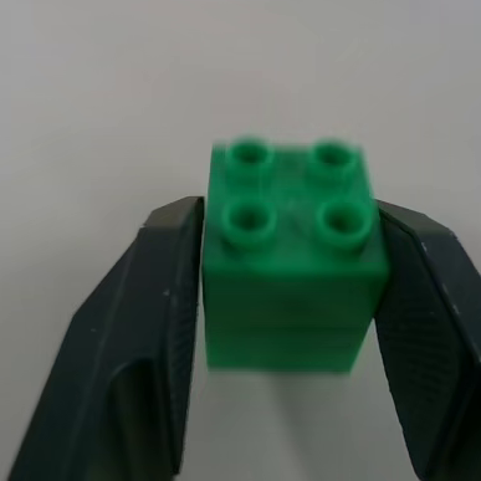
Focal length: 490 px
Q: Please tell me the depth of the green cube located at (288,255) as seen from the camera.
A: 8.2 cm.
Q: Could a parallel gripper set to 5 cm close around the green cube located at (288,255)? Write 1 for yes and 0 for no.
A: 1
